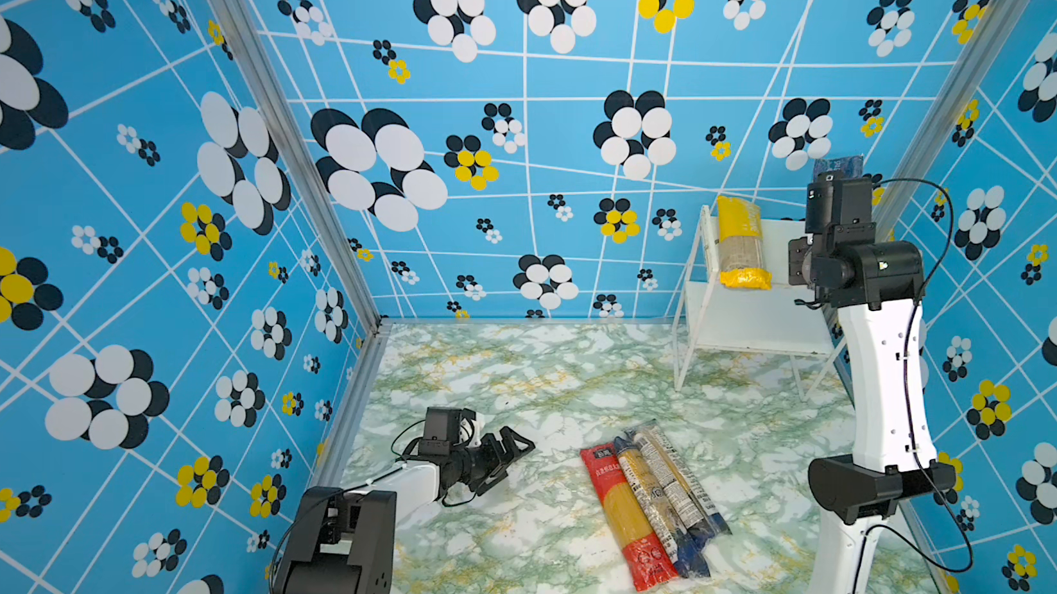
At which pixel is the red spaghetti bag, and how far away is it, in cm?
(641, 550), 82.5 cm
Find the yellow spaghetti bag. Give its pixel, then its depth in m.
(742, 264), 0.800 m
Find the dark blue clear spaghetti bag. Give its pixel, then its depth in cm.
(675, 534), 83.2 cm
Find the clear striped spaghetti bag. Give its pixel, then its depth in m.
(688, 501), 0.886 m
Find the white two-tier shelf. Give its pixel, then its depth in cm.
(756, 322), 104.3 cm
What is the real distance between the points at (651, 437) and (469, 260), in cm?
59.1
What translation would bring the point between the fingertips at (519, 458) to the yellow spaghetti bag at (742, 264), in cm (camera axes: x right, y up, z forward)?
39.0, 35.3, -12.7
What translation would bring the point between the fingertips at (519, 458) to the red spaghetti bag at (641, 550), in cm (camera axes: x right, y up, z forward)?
22.4, -14.0, -10.2
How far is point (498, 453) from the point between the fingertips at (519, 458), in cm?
10.2
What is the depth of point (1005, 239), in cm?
75.7
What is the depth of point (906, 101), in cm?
84.0
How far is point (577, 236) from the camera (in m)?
1.086
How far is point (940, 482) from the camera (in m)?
0.488
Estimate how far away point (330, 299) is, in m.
1.073
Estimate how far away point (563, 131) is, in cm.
90.0
